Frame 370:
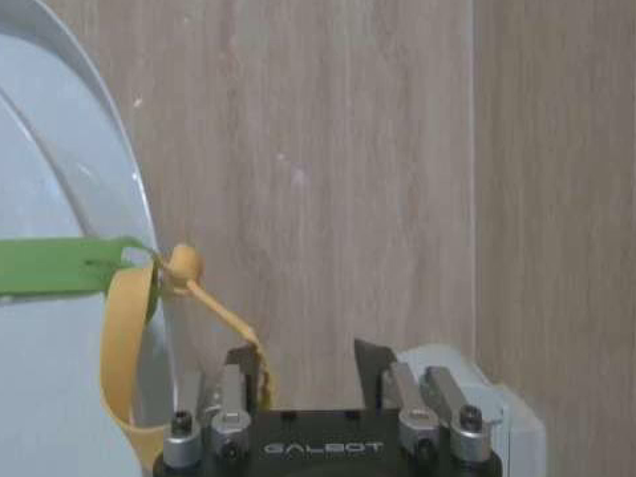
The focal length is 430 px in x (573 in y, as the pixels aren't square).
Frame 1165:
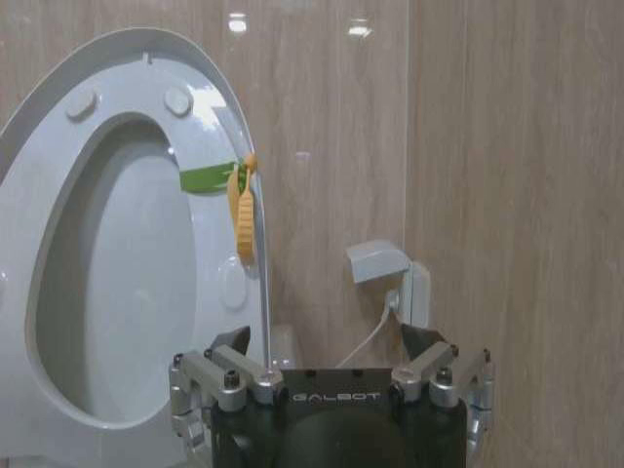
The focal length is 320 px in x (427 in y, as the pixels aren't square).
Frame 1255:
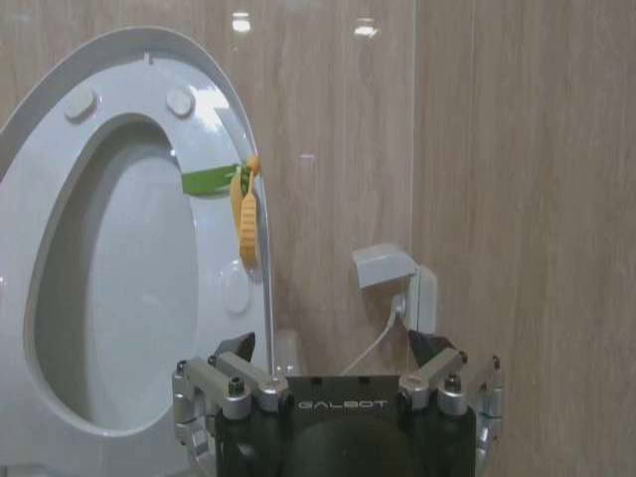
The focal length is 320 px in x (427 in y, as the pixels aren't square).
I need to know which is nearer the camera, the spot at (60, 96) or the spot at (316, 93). the spot at (60, 96)
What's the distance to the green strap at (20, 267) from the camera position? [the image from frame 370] 19.8 centimeters
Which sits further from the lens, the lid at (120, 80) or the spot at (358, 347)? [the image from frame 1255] the spot at (358, 347)
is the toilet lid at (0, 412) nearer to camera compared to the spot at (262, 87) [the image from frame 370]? yes
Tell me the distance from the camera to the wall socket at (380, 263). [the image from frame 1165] 62.5 centimeters
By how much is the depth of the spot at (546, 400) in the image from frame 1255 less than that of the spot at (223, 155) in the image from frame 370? 14.6 centimeters
